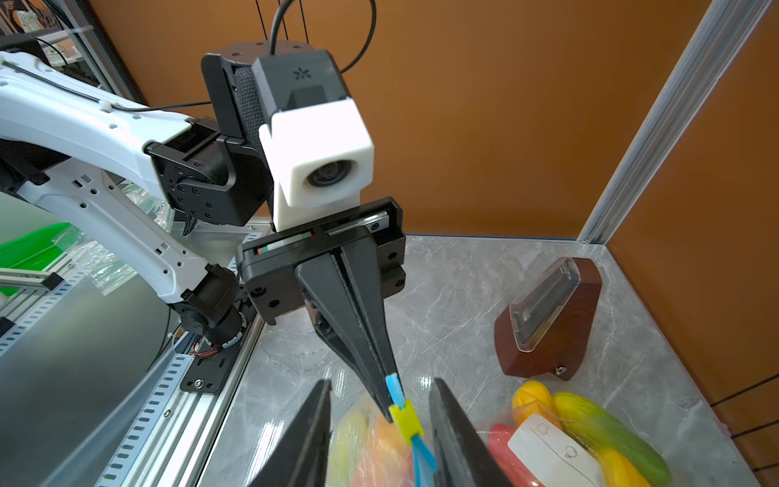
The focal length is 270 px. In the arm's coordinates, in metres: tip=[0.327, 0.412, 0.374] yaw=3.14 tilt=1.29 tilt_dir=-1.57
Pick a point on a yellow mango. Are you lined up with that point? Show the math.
Yellow mango: at (531, 399)
Going straight down, the gripper lands at: (385, 426)
Gap right in the image ≈ 0.191 m
Gap up in the image ≈ 0.098 m
Image right, in the arm's axes = (cos(yaw), sin(yaw)) = (cos(3.14), sin(3.14)) = (-1.000, 0.002)
Image up, in the arm's axes = (-sin(yaw), cos(yaw)) = (-0.002, -1.000)
Move = gap right × image right + gap up × image up = 0.191 × (-1.000, 0.002) + 0.098 × (-0.002, -1.000) = (-0.191, -0.098) m
Target = tip + move = (0.327, 0.412) + (-0.191, -0.098) = (0.136, 0.314) m
Length of the move = √((-0.191)² + (-0.098)²) = 0.215 m
Lined up (within 0.02 m)? 0.215 ≥ 0.02, so no
